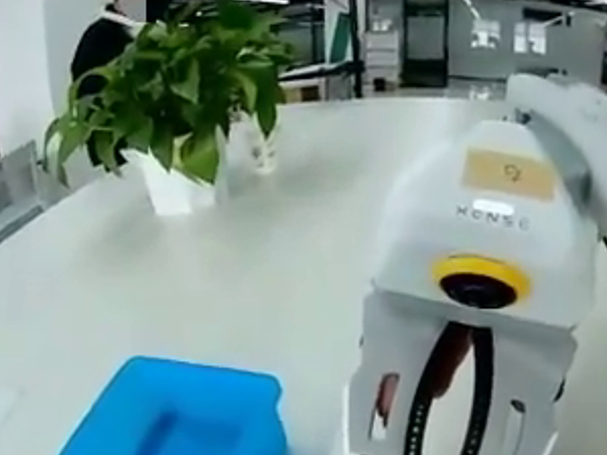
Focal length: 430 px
Do you think the potted plant at column 173, row 92 or pixel column 340, row 443 is closer to the camera?
Answer:
pixel column 340, row 443
What's the distance from my viewpoint to pixel column 427, row 7?
Answer:
about 517.9 cm
how far is it pixel column 441, row 273 to the potted plant at column 173, row 92
Answer:
about 53.2 cm
What's the distance from my viewpoint to pixel column 441, row 273?
Answer:
about 11.1 cm
